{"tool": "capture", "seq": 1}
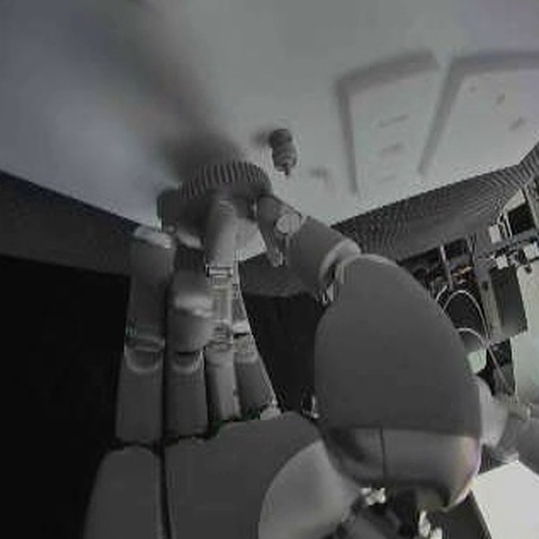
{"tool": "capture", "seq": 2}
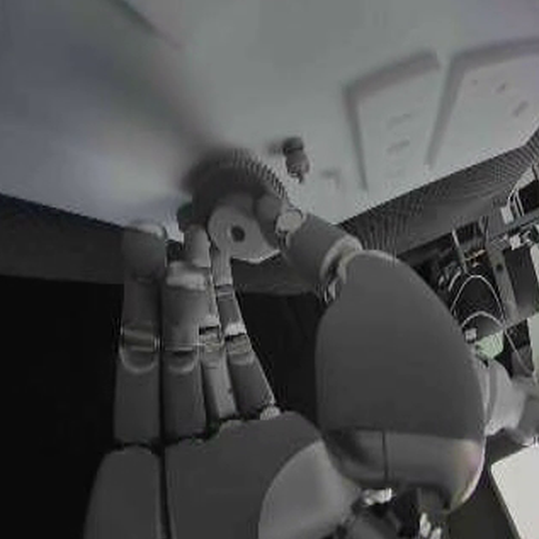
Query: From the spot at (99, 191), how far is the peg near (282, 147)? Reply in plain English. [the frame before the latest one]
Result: They're about 0.114 metres apart.
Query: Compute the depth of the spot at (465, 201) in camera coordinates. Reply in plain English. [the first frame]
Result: Somewhere near 0.263 metres.
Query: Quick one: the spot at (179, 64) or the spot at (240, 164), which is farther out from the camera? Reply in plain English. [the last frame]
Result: The more distant is the spot at (240, 164).
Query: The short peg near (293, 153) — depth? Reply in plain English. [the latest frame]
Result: Roughly 0.122 metres.
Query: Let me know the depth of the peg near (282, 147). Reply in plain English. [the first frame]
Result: That's 0.115 metres.
